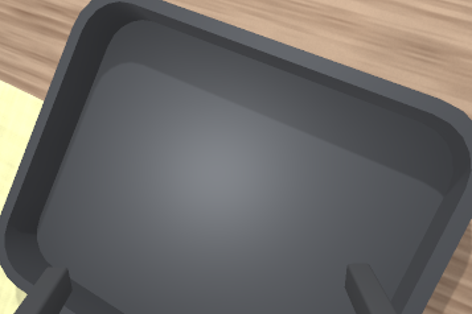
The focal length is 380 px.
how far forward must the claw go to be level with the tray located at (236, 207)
The forward offset of the tray located at (236, 207) from the gripper's fingertips along the approach axis is 5.1 cm.
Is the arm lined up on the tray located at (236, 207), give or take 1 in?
yes
